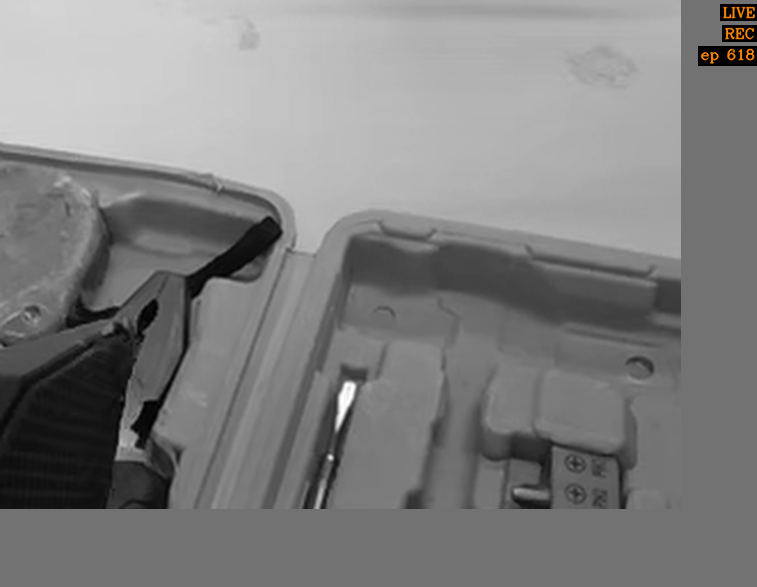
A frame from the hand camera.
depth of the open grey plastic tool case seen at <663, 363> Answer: 24.8 centimetres
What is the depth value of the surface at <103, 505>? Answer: 9.2 centimetres
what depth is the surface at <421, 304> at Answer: 26.6 centimetres
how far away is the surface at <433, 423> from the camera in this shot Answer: 22.2 centimetres
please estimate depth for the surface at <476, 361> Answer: 24.9 centimetres
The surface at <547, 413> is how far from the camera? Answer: 21.9 centimetres
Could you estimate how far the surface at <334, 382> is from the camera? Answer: 23.2 centimetres
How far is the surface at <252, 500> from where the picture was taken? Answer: 20.5 centimetres
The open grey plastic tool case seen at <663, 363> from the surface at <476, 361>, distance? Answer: 5.3 centimetres
